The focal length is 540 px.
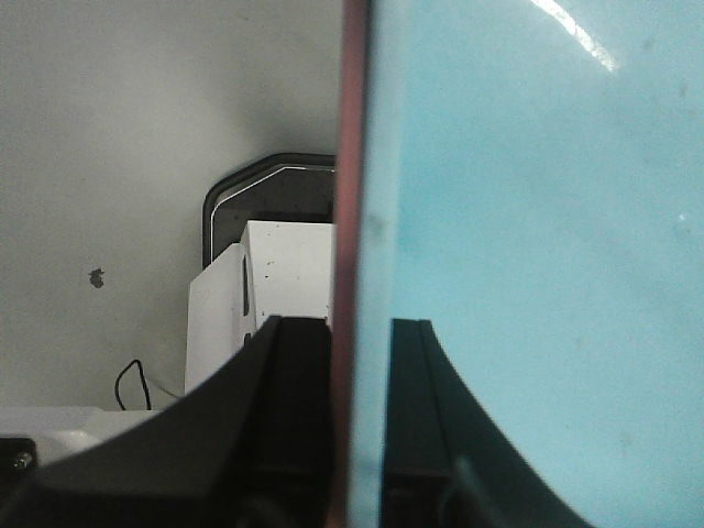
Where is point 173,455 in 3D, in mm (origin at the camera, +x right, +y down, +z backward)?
(-20, 26, -66)

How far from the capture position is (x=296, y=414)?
0.286 feet

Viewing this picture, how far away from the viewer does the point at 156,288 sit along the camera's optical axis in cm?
102.1

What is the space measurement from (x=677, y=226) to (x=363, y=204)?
14.6 cm

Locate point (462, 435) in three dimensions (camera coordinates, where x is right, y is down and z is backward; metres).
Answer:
(0.018, 0.028, -0.079)

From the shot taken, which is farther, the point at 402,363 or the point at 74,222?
the point at 74,222

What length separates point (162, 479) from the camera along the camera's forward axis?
62 mm

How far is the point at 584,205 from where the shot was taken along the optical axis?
0.580ft

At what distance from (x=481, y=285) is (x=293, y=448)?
0.111m

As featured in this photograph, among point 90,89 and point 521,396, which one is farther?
point 90,89

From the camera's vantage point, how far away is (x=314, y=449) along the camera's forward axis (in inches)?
3.18

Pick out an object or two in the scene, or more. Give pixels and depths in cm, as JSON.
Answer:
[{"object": "pink box", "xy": [352, 165], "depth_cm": 9.3}, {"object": "light blue box", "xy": [528, 253], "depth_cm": 17.6}]

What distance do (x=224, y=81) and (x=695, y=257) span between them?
3.069 feet

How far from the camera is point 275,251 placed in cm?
79.7

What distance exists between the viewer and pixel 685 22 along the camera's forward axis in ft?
0.528

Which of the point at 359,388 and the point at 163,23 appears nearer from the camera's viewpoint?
the point at 359,388

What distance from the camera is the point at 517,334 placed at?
18.2 cm

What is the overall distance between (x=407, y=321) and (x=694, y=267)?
130 millimetres
